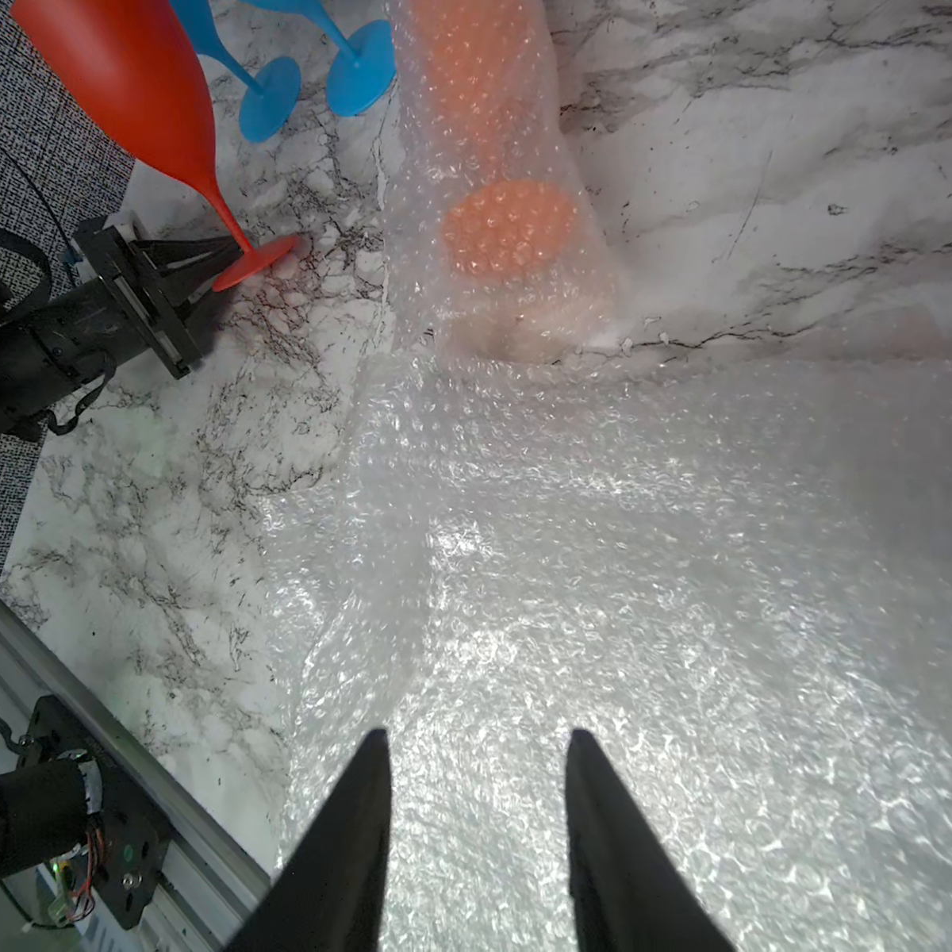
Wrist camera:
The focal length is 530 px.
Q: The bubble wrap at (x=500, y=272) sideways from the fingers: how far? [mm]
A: 8 millimetres right
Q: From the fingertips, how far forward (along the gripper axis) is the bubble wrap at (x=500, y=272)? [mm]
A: 203 millimetres
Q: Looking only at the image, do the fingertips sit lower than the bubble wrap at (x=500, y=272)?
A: yes
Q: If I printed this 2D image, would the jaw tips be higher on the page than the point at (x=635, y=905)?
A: yes
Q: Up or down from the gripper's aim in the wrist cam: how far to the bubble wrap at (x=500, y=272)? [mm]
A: 50 millimetres up
